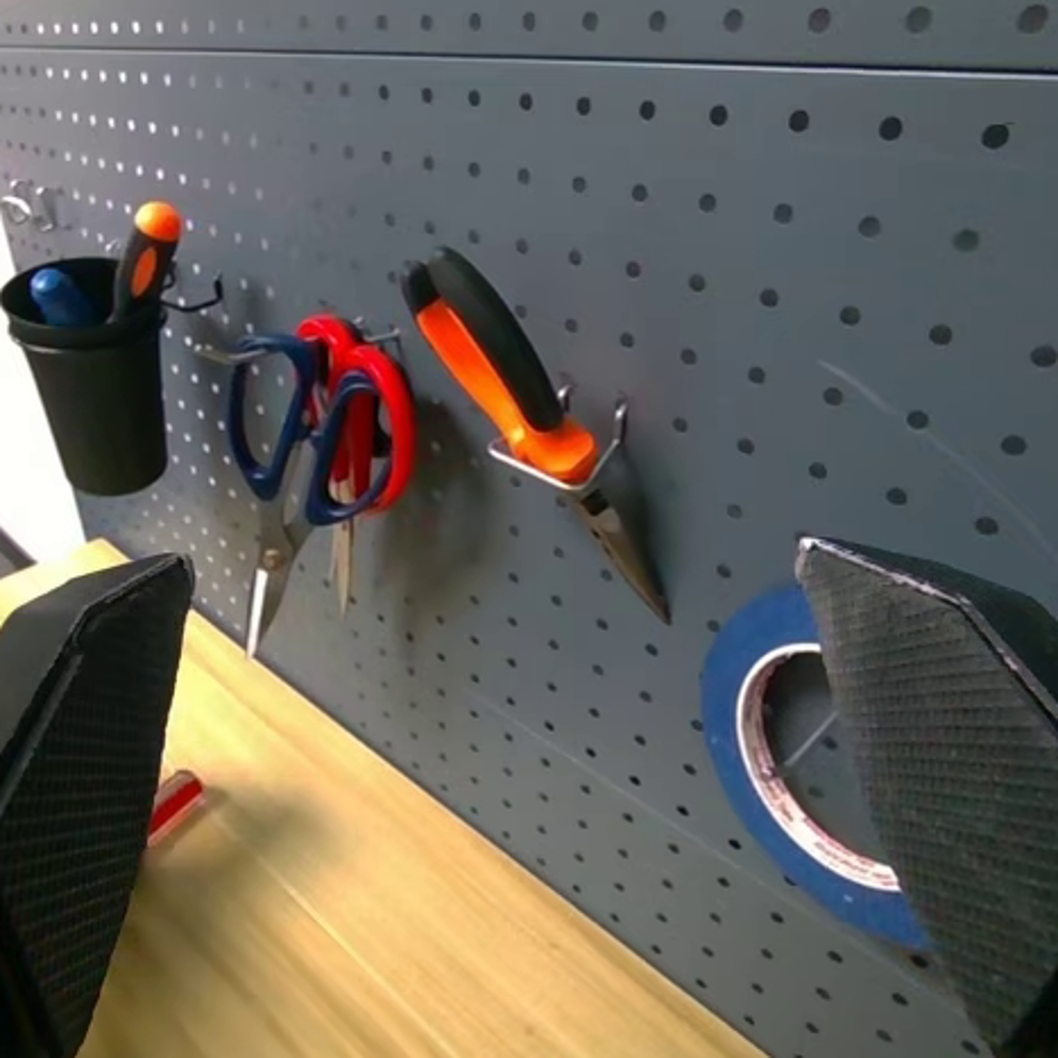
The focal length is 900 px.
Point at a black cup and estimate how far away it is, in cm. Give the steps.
Location: (98, 374)
Edges: (40, 396), (156, 351)
Size in the image = sqrt((156 - 40)^2 + (396 - 351)^2) = 124 px
Real size: about 6.6 cm
Distance = focal length * real size / size in the image = 900 * 6.6 / 124 = 47.9 cm
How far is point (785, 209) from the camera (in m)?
0.244
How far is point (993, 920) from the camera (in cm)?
7.2
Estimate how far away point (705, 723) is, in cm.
32.7
